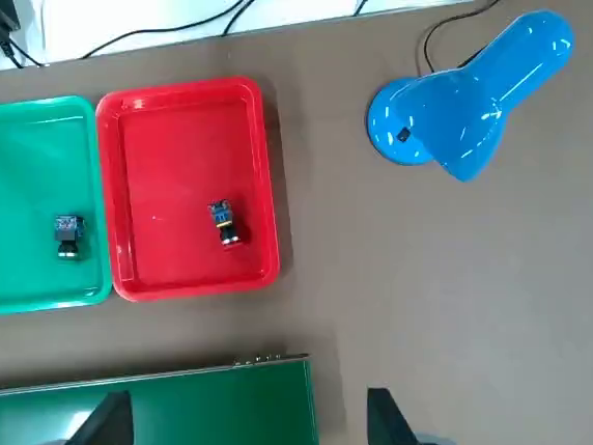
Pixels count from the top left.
Along the tool's pointing axis, how far past the tip is the blue lamp? (Unit: millimetres)
approximately 205mm
Do we move right or left to line up with the blue lamp?
right
up or down in the cam view to aim at the blue lamp
up
